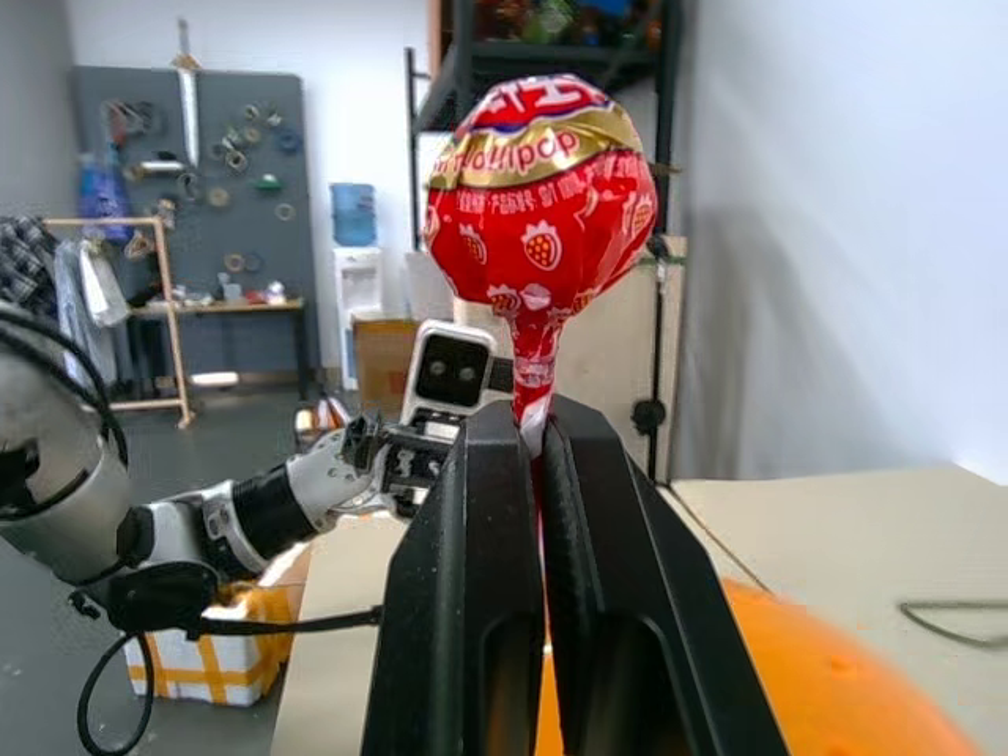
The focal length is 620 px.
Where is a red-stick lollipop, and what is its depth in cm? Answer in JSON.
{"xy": [542, 191], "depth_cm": 8.2}
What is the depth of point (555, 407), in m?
0.09
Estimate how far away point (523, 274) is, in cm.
8.5
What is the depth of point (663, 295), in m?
1.06
